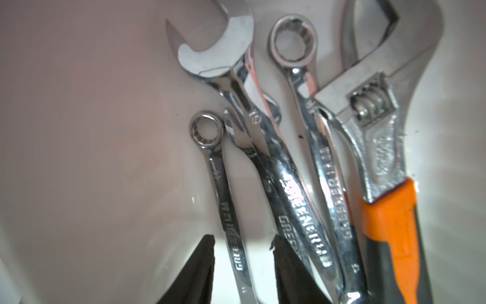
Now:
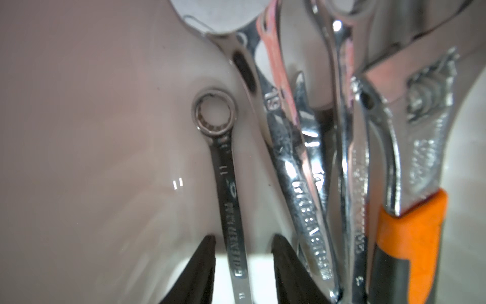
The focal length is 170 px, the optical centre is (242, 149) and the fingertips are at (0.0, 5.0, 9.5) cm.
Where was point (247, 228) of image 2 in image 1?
[247, 225]
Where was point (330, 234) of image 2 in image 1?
[323, 222]
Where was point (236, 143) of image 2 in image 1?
[226, 152]
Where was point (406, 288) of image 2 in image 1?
[392, 268]
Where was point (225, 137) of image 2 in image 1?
[217, 148]
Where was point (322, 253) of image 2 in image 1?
[318, 241]
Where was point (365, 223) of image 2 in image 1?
[347, 211]
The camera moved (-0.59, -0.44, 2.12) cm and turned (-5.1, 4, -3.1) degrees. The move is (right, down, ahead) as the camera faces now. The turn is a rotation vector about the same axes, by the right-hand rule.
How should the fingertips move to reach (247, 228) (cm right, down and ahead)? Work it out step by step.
Same point in image 1: (247, 225)
Lens distortion: small
With the camera's turn undone = (247, 225) rotated by (5.1, -4, 3.1) degrees = (232, 207)
Disparity in y = 207 - 228 = -21 px
Pixels from centre = 207 - 149 = 58 px
Depth = (focal length * move down - pixels from centre * move ahead) / disparity = (170 * (-0.44) - 58 * 2.12) / (-21) = (-74.8 - 122.96) / (-21) = -197.76 / (-21) = 9.4 cm
Right of the camera ~ 0.3 cm
Down from the camera ~ 4.1 cm
From the fingertips = (right, down, depth) - fingertips = (0.3, 4.1, 9.4) - (0.0, 5.0, 9.5) = (0.3, -0.9, -0.1) cm
Between the fingers? yes
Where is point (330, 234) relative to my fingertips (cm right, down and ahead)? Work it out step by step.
Same point in image 1: (323, 222)
Lens distortion: small
With the camera's turn undone = (323, 222) rotated by (5.1, -4, 3.1) degrees = (303, 207)
Disparity in x = 303 - 330 = -27 px
Pixels from centre = 303 - 242 = 61 px
Depth = (focal length * move right - pixels from centre * move ahead) / disparity = (170 * (-0.59) - 61 * 2.12) / (-27) = (-100.3 - 129.32) / (-27) = -229.62 / (-27) = 8.5 cm
Right of the camera ~ 4.4 cm
Down from the camera ~ 3.9 cm
From the fingertips = (right, down, depth) - fingertips = (4.4, 3.9, 8.5) - (0.0, 5.0, 9.5) = (4.4, -1.1, -1.0) cm
Between the fingers? maybe
